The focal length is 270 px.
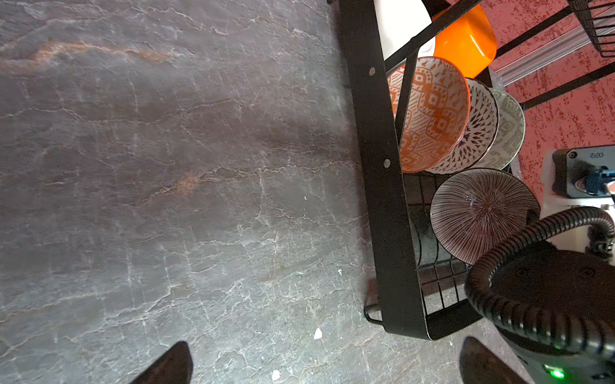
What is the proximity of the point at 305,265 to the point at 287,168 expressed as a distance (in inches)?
3.53

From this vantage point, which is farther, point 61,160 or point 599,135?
point 599,135

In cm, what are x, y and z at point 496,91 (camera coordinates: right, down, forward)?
(25.4, -12.5, 34.8)

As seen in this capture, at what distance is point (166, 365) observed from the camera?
83 mm

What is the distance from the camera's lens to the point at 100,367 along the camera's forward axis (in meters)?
0.17

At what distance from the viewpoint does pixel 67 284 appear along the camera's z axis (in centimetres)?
17.2

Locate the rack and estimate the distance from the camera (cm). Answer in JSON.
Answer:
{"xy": [379, 211], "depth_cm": 26.7}

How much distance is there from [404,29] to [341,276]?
0.26m

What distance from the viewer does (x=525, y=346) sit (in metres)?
0.12

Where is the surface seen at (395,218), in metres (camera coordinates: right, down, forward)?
(0.083, 0.023, 0.249)

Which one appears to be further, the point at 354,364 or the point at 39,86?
the point at 354,364

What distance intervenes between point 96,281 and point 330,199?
0.20 meters

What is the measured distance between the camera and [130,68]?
21.8 cm

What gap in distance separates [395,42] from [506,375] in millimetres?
302

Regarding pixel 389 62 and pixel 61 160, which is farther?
pixel 389 62

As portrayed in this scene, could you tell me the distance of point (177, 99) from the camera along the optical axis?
0.758ft

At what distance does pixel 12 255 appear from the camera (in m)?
0.16

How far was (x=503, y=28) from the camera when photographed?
0.57 m
